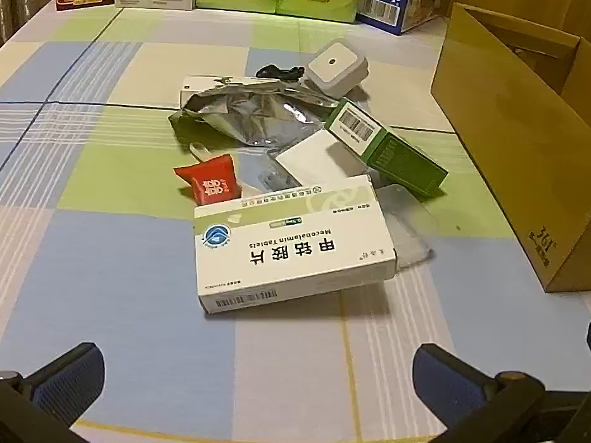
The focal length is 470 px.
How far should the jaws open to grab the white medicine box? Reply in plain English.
In reality, the white medicine box is 73mm wide.
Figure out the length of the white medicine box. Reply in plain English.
The estimate for the length of the white medicine box is 121mm.
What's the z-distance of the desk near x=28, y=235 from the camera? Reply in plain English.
The estimated depth of the desk from the camera is 327mm.
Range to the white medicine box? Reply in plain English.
The estimated depth of the white medicine box from the camera is 285mm.
